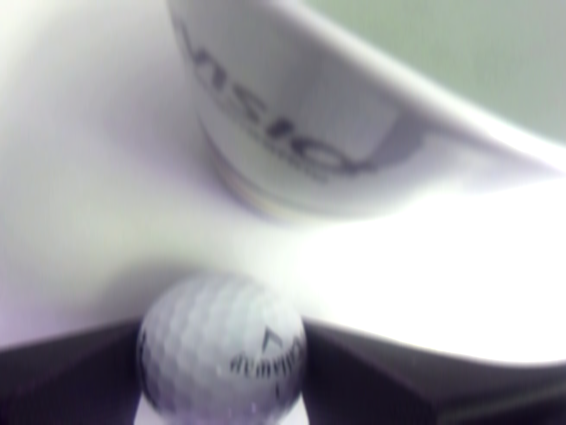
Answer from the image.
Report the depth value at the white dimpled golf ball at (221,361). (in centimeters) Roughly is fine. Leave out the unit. 10
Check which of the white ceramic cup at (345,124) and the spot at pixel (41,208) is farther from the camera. spot at pixel (41,208)
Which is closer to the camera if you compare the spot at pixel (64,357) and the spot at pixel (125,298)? spot at pixel (64,357)
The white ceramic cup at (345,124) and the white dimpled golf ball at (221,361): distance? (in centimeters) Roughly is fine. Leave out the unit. 8
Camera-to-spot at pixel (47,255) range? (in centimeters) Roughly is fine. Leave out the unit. 11
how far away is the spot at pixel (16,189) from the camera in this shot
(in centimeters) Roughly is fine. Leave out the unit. 11
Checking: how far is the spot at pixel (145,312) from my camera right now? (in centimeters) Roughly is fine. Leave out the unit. 11
